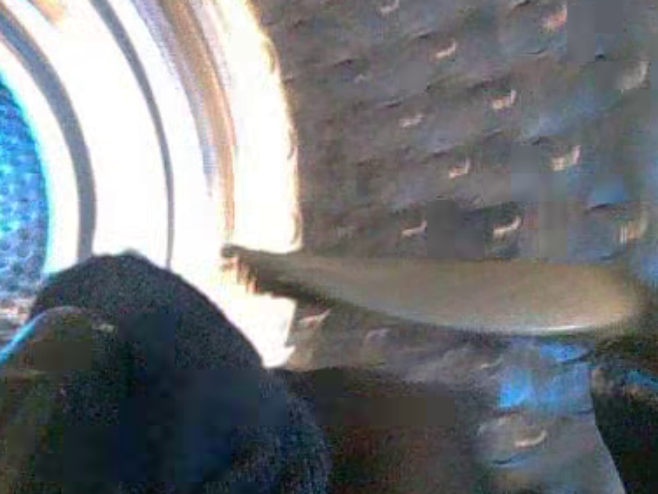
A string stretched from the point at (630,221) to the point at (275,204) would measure 302 mm.
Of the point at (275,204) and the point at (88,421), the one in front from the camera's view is the point at (88,421).
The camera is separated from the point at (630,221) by 260 mm.
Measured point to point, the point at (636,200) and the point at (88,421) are 228 mm apart.
